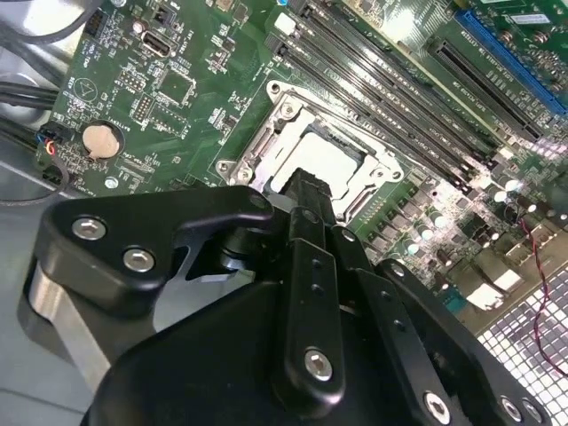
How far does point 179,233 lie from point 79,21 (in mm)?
111

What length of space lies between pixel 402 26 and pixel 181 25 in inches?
4.58

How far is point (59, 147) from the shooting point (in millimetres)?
206

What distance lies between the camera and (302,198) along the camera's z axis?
14.1 centimetres

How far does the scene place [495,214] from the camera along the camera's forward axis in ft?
0.804

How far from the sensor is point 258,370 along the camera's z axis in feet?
0.216

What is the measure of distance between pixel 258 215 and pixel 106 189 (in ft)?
0.499

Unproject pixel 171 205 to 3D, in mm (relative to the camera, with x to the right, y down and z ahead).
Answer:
(-29, -1, 93)

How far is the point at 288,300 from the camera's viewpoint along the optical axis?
0.079m

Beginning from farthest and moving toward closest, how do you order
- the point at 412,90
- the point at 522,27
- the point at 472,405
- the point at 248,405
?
the point at 412,90
the point at 522,27
the point at 472,405
the point at 248,405

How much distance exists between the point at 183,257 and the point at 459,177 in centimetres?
19.3

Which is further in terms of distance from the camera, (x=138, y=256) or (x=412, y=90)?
(x=412, y=90)

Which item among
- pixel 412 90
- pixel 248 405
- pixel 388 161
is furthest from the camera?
pixel 388 161

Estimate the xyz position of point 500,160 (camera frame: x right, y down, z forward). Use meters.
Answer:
(0.129, -0.030, 0.207)

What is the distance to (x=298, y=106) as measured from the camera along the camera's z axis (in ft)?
0.649

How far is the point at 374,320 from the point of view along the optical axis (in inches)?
3.39

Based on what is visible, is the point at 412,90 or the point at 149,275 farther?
the point at 412,90

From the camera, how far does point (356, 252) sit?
0.121m

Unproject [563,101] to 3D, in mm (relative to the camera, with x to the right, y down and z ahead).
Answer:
(159, -62, 197)

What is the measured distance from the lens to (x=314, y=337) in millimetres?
70

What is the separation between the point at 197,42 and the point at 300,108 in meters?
0.065

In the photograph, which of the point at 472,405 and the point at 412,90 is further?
the point at 412,90

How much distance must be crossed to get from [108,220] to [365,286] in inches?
2.65
